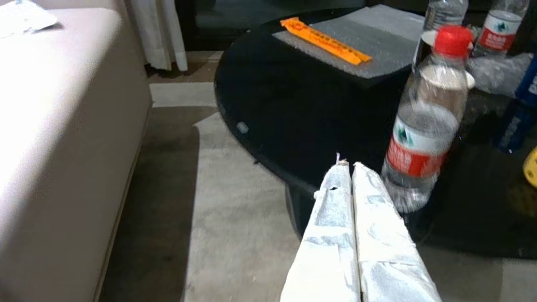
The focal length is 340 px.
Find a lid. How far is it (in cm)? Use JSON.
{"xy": [454, 35], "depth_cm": 29.0}
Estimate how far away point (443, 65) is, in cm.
30.5
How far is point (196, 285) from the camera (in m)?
0.802
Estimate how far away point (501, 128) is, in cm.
58.6
